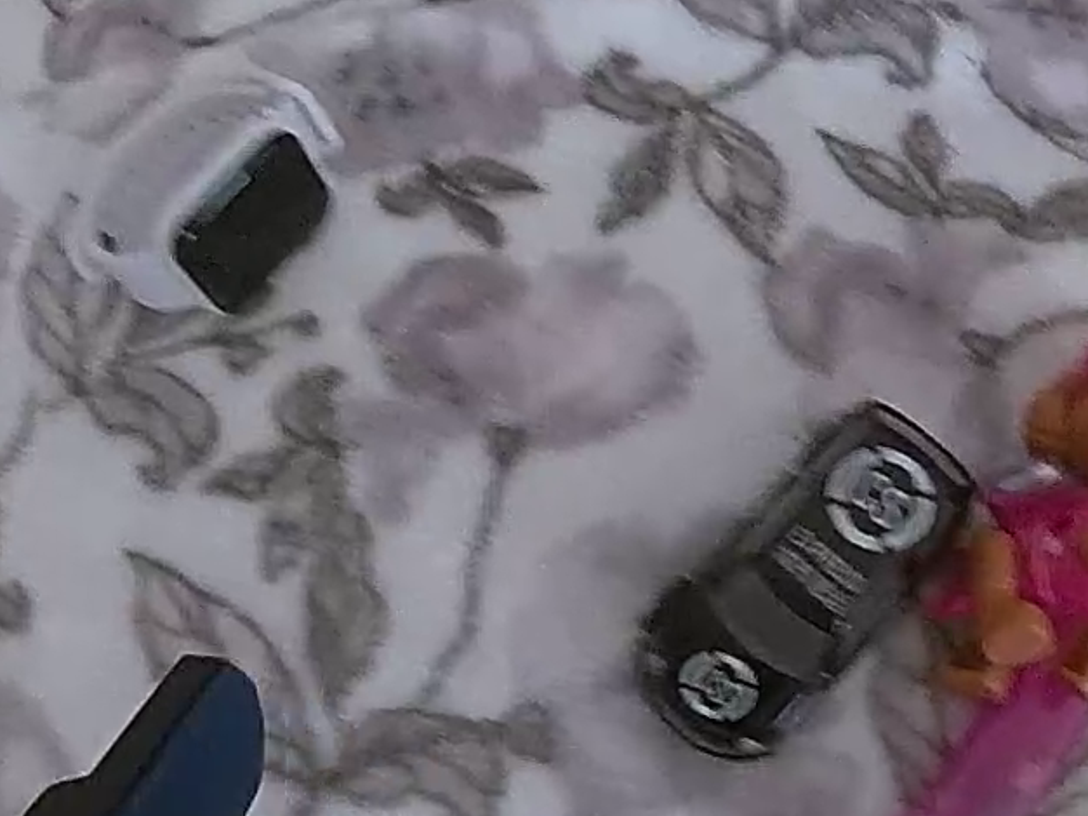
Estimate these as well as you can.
How long is the black toy car in reality? Give it in cm.
Answer:
7.0 cm.
Wider than 6 cm? I mean the black toy car. Answer yes or no.
Answer:
No.
How far does the camera sit from the black toy car? Give it in cm.
Answer:
17.9 cm.
